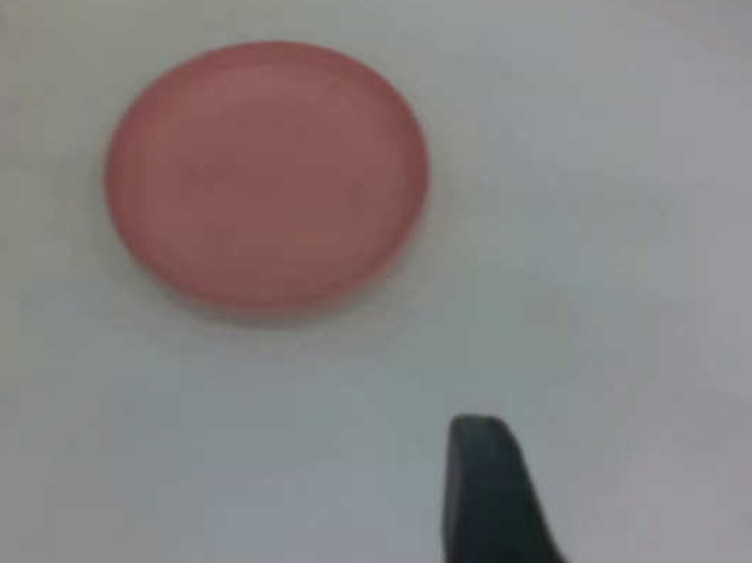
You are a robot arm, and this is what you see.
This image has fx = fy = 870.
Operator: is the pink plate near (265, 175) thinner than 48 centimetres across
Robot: yes
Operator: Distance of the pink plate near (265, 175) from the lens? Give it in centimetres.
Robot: 56.1 centimetres
